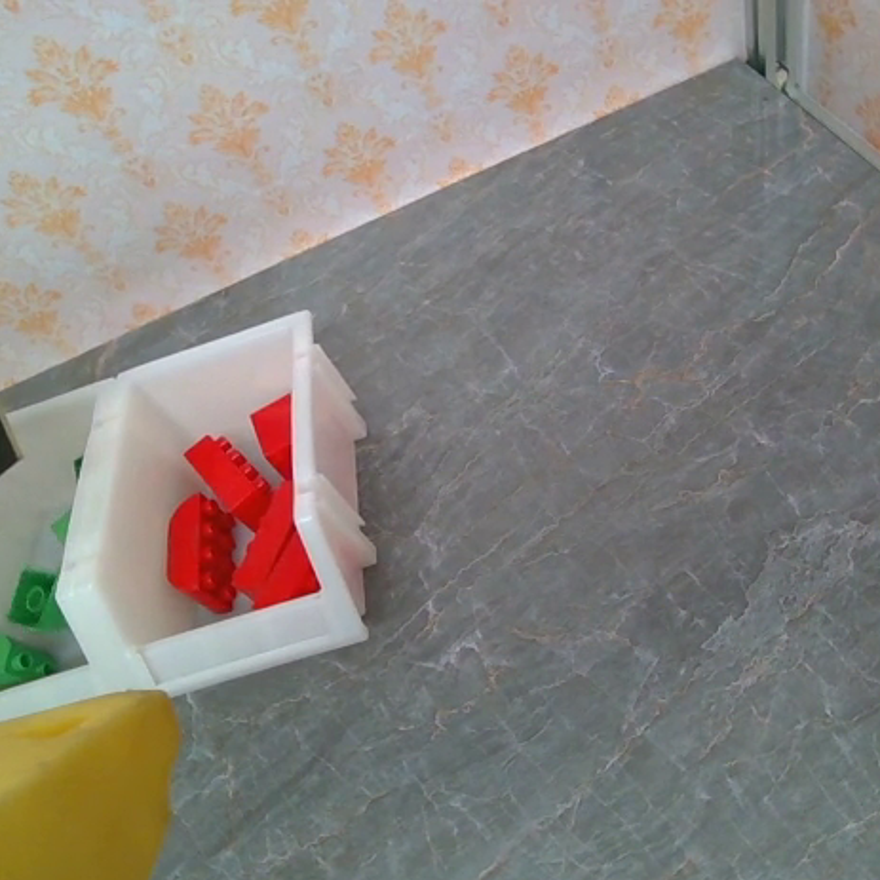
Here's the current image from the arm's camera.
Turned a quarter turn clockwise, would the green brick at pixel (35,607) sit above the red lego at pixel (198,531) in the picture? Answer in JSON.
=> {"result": "yes"}
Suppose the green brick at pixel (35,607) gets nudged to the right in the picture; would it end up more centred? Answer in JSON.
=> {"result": "yes"}
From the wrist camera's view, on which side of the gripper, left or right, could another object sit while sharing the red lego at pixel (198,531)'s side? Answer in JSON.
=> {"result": "left"}
